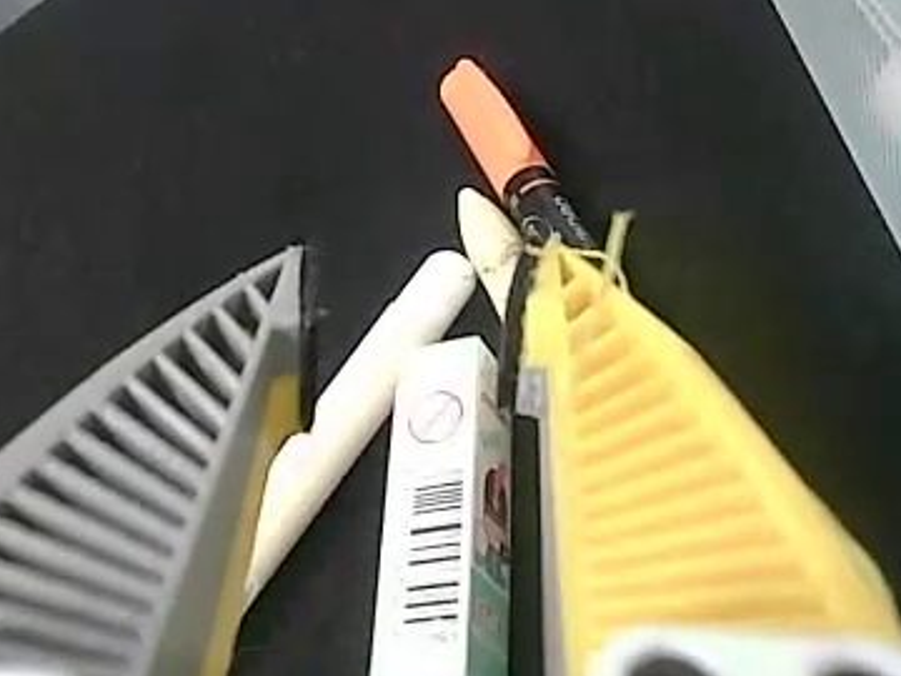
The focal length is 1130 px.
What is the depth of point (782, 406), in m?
0.191
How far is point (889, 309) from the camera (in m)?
0.195
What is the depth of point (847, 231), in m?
0.211
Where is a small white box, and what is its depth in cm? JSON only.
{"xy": [436, 664], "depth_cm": 16.8}
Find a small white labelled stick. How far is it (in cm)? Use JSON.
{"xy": [344, 426], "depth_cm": 20.7}
